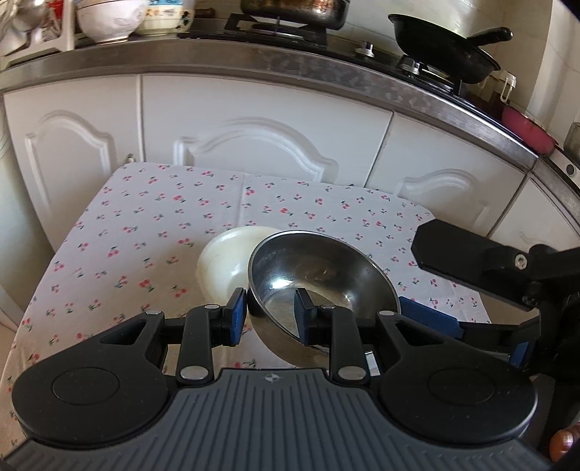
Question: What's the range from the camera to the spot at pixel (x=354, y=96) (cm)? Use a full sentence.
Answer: The spot at pixel (x=354, y=96) has a depth from the camera of 31.7 centimeters.

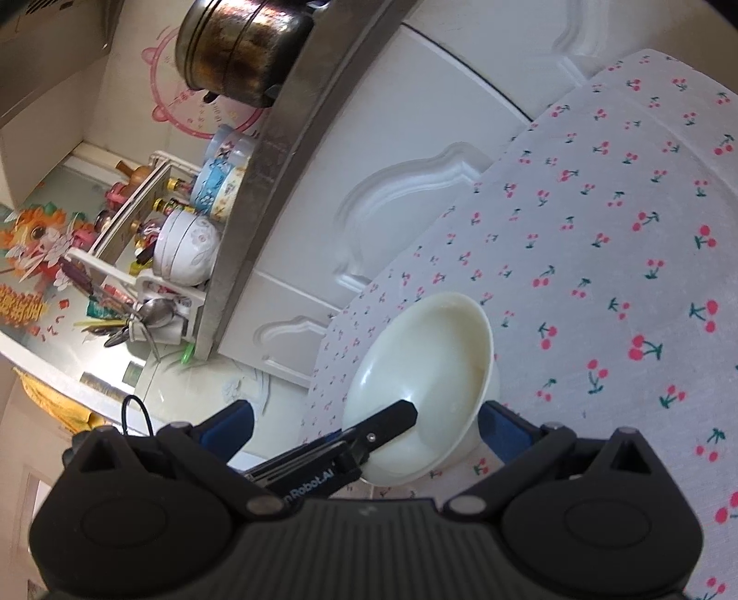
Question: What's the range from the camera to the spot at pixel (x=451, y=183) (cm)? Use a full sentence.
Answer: The spot at pixel (x=451, y=183) has a depth from the camera of 30.2 centimeters.

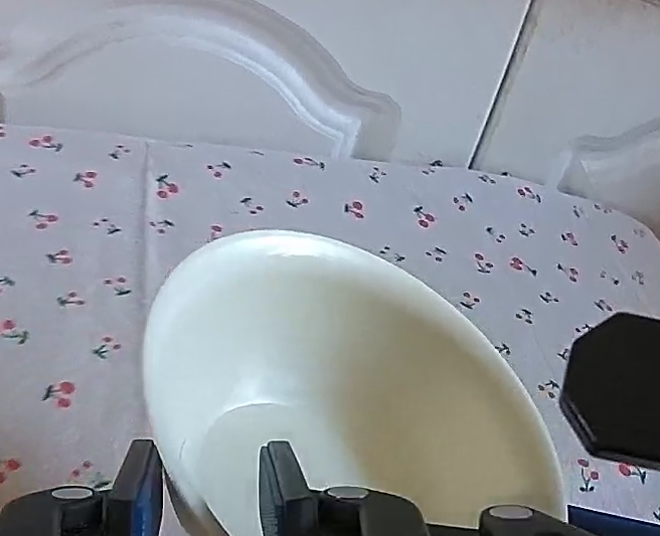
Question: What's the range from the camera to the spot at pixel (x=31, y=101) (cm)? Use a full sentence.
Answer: The spot at pixel (x=31, y=101) has a depth from the camera of 36.9 centimeters.

